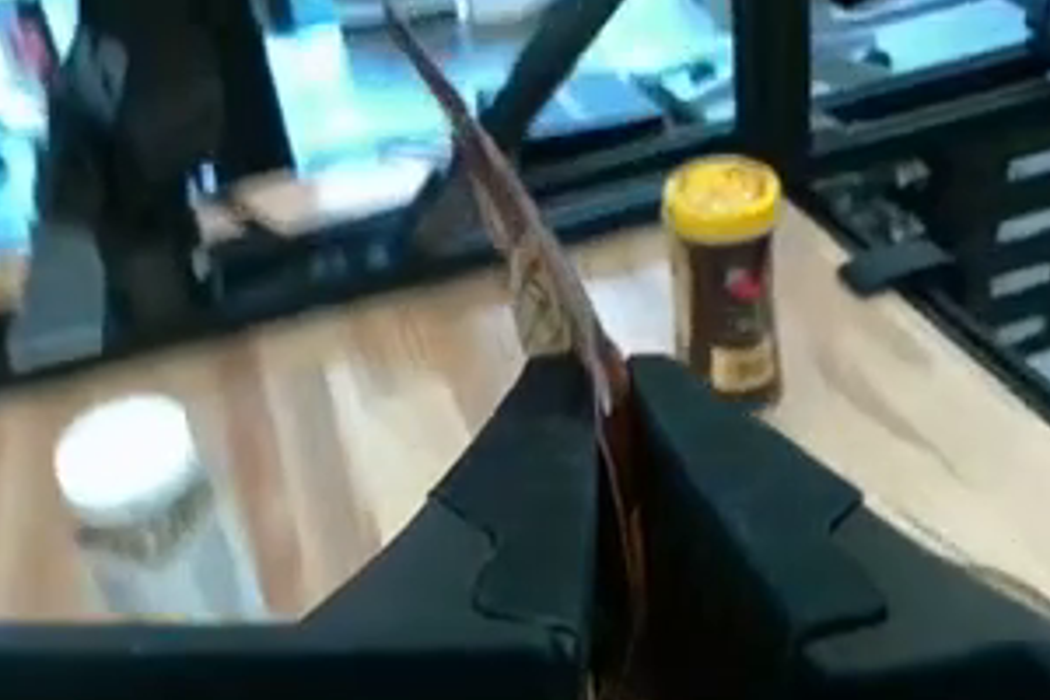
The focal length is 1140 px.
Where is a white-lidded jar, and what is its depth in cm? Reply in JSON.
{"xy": [159, 537], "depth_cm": 37.4}
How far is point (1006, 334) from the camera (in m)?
0.77
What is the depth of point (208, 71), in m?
0.57
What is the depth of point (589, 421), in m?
0.09
